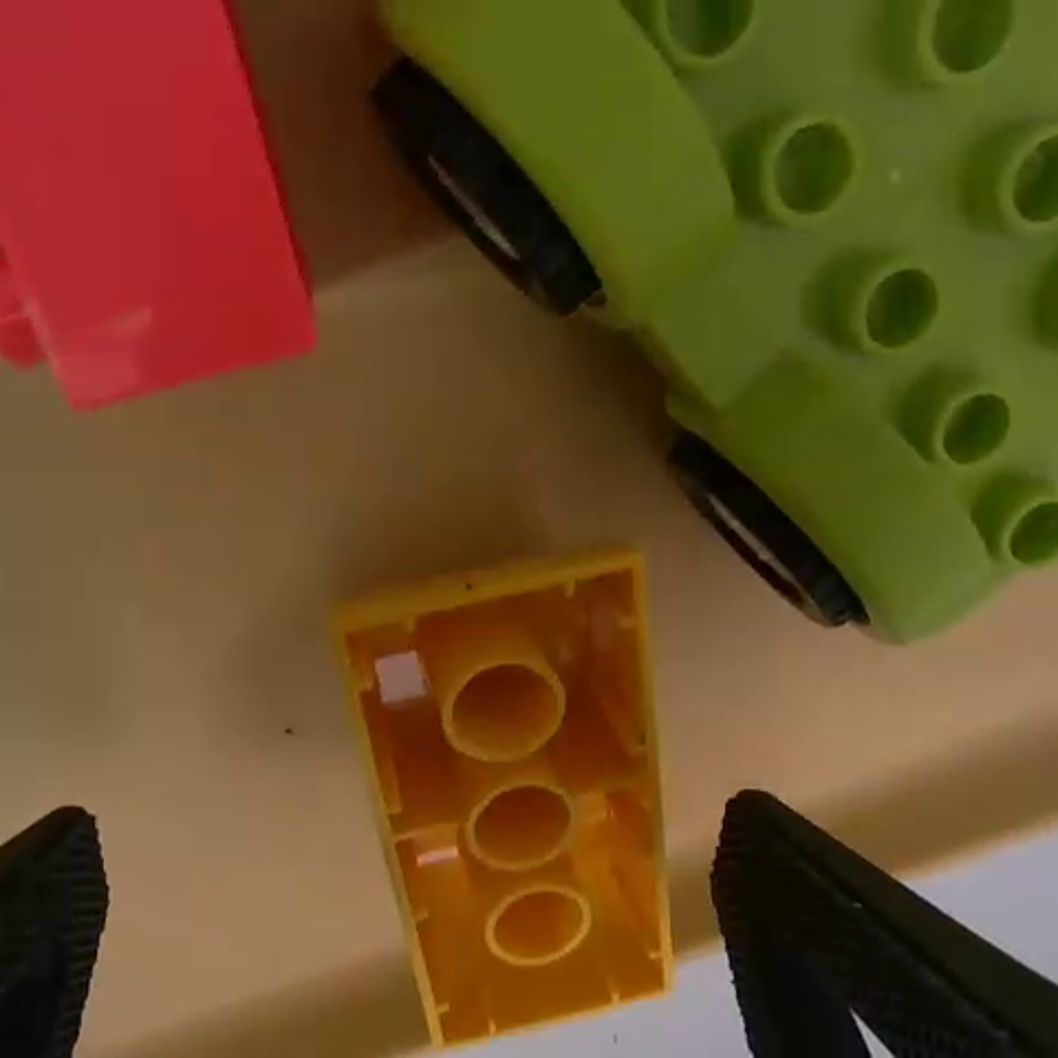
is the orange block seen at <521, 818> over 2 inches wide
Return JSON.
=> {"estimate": false}
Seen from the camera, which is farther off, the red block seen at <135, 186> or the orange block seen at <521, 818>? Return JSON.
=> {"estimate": "orange block"}
